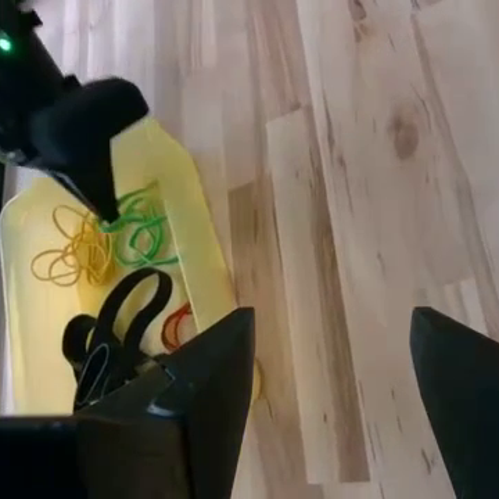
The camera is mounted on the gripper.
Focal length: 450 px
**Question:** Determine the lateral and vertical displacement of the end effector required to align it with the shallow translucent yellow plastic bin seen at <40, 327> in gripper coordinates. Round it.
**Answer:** 25 centimeters left, then 14 centimeters down

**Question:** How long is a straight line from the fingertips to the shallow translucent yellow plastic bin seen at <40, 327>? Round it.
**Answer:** 38 centimeters

